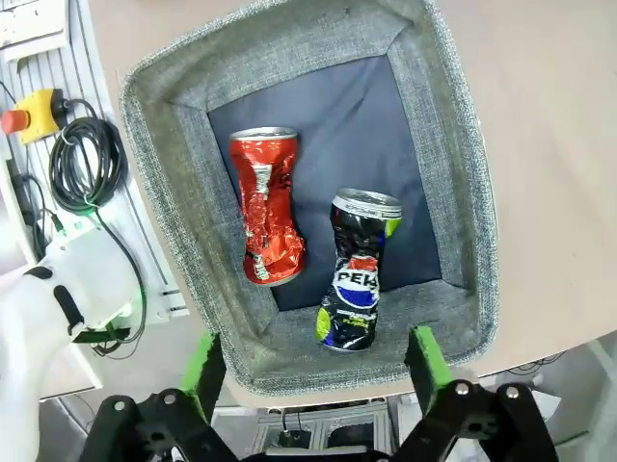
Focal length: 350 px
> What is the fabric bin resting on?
It is resting on a light tan tabletop.
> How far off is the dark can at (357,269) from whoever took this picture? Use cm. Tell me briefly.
The dark can at (357,269) sits about 27.2 cm away.
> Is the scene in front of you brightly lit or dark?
The scene is brightly lit.
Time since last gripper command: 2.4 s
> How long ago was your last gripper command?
My last gripper command was 2.4 s ago.
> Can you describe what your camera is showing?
I see a grey fabric basket holding two crumpled drink cans, one red and one dark, with my gripper's green-padded fingers at the bottom edge and cables and equipment off to the left.
